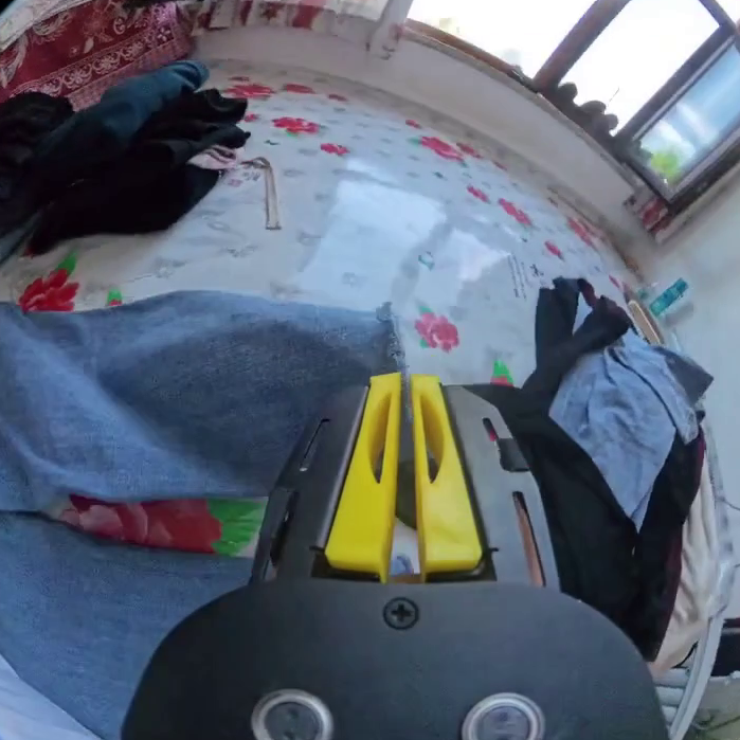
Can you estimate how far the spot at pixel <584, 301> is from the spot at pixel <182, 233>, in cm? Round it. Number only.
91

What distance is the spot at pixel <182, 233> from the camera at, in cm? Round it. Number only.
44

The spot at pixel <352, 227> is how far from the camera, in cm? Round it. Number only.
55

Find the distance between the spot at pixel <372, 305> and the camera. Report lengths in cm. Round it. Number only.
47

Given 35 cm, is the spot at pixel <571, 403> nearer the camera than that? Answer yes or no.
No.

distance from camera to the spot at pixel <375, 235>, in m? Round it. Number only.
0.55

